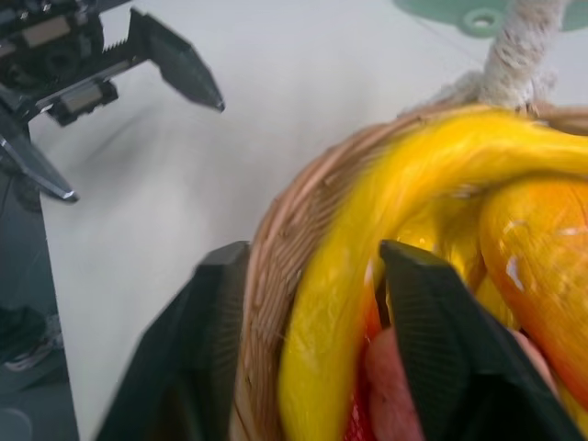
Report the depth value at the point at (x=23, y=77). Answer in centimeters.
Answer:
17.5 cm.
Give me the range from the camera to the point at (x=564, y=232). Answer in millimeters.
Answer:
132 mm.
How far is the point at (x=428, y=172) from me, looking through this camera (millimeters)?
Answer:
139 mm.
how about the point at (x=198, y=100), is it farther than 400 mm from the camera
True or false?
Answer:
False.
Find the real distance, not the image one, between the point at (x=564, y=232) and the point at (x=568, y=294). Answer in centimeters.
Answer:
2.3 cm.
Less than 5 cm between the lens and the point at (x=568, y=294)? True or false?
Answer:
False.
